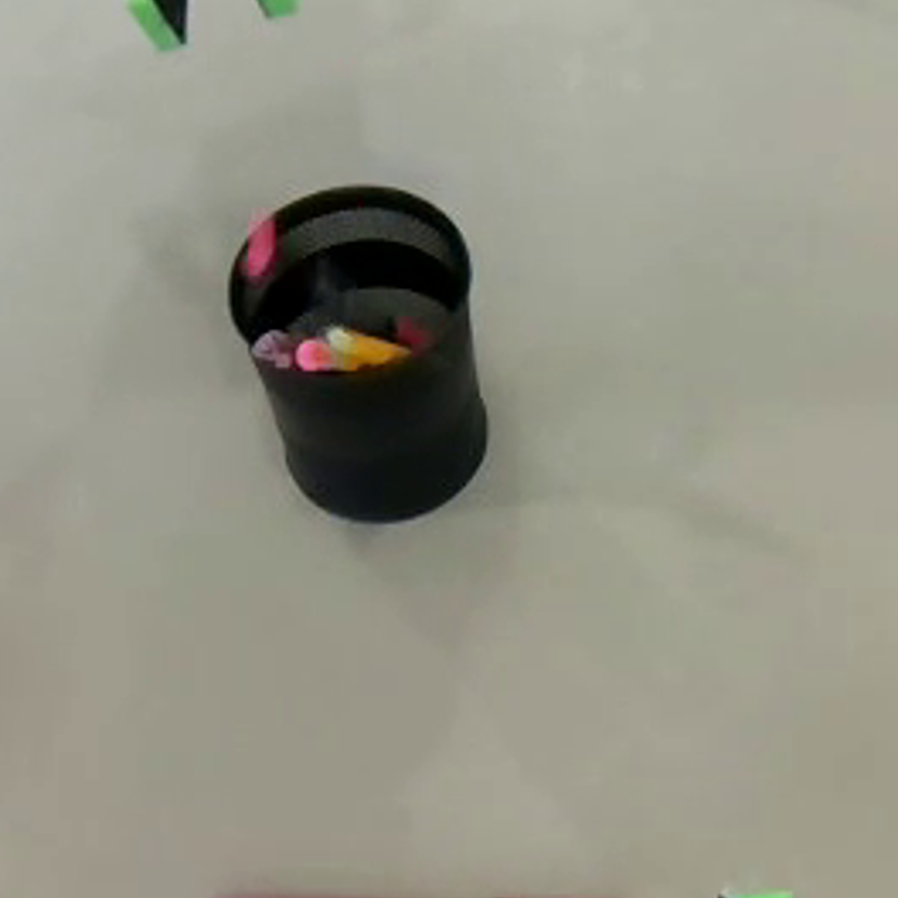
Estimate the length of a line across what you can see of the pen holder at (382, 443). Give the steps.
Real size ≈ 12.5 cm
Edge pixels: (340, 188), (373, 520)
Size in pixels = √((373 - 340)² + (520 - 188)²) = 334 px
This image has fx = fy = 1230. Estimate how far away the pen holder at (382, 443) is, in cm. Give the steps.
Distance = focal length · real size / size in pixels = 1230 · 12.5 / 334 = 46.0 cm
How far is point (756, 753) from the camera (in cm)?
42.0
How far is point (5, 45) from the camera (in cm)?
63.9
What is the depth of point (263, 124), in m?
0.577
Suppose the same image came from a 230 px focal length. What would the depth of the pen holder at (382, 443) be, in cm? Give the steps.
Distance = focal length · real size / size in pixels = 230 · 12.5 / 334 = 8.6 cm
